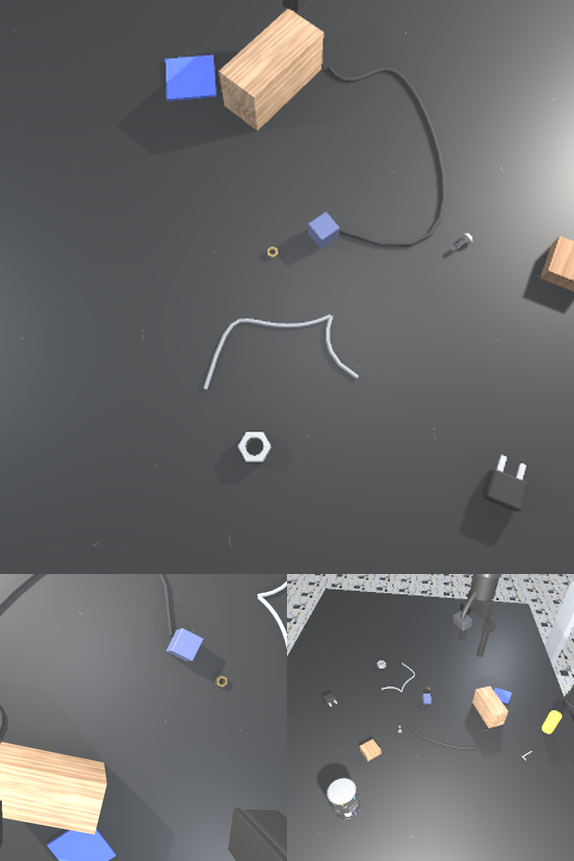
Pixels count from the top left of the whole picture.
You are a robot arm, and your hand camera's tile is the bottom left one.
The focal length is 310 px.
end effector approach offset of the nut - 11.6 inches
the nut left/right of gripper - right
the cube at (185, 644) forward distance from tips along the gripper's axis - 10.7 inches
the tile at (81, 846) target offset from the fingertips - 1.1 inches left / 8.0 inches down / 11.5 inches forward
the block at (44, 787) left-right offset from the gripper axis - 2.5 inches left
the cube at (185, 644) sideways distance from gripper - 3.8 inches right
